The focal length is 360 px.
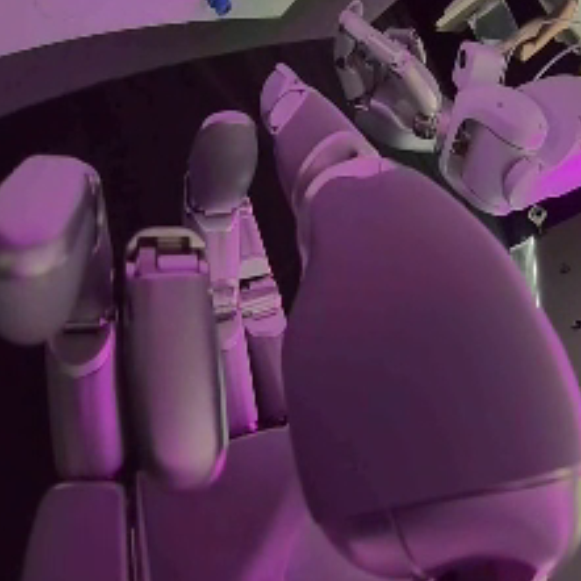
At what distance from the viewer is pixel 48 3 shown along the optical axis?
6.35 inches

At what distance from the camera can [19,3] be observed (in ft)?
0.47

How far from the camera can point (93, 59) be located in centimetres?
24.9

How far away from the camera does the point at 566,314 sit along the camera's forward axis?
5.739 ft

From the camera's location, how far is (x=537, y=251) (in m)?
2.27

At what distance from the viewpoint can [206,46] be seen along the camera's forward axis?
36.7cm

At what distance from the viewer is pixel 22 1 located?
0.14 meters

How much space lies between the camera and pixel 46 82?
23.0cm

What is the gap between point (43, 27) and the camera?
175 mm
